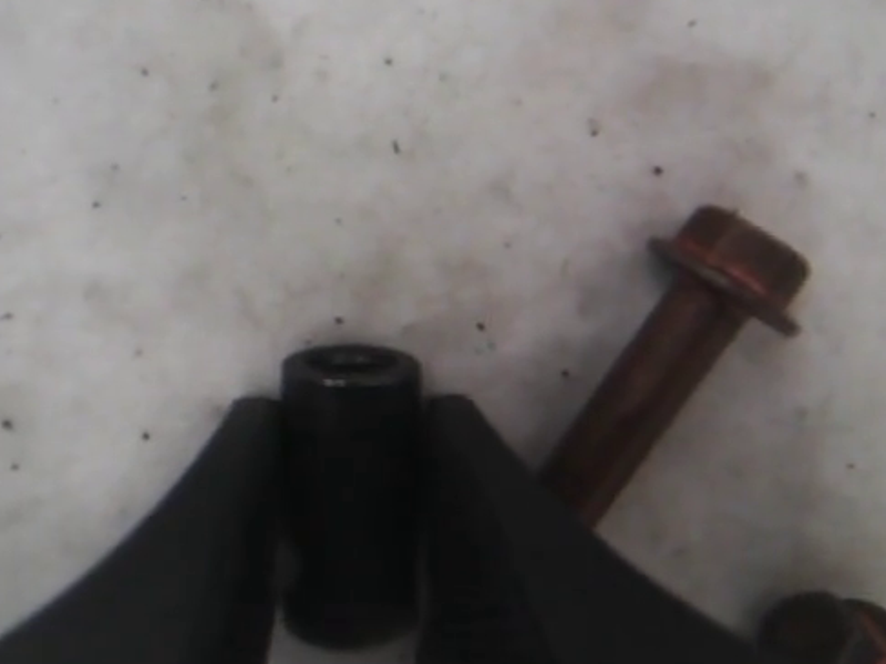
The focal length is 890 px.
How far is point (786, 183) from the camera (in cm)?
12.5
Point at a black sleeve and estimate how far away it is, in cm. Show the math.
Pixel: (350, 495)
Endpoints: (350, 648), (353, 344)
Size in pixels = sqrt((353 - 350)**2 + (648 - 344)**2) = 304 px
True size ~ 3.6 cm
Distance = focal length * true size / size in pixels = 890 * 3.6 / 304 = 10.5 cm
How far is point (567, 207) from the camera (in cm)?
12.3
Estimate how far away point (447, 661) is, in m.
0.103
